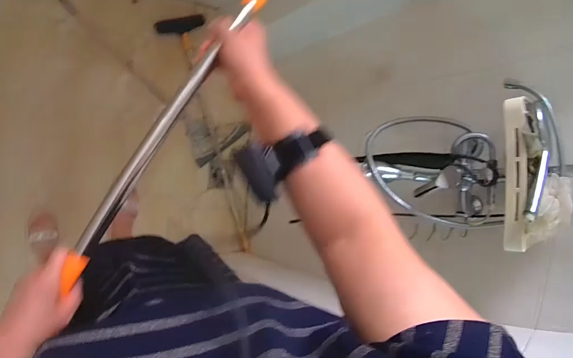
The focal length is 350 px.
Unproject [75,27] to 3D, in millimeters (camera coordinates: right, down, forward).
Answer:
(-789, -556, 1027)

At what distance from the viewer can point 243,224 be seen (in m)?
1.449

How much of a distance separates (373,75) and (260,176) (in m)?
0.528

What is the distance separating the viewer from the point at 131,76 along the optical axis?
3.716 feet

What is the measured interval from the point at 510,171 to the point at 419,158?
232 millimetres

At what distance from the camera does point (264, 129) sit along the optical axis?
366 mm

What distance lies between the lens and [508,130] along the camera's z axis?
519 millimetres

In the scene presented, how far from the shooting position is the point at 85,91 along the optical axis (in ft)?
3.377

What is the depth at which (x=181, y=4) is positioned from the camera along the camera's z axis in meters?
1.228

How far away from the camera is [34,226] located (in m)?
0.881

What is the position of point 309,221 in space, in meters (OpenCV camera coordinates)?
(0.024, 0.045, 0.366)

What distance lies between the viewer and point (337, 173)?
0.356 m

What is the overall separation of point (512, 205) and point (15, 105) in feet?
4.512

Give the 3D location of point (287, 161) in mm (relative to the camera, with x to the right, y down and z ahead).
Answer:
(1, -19, 373)

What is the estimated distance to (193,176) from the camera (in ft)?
4.470

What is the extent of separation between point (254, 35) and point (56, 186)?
87.5 centimetres
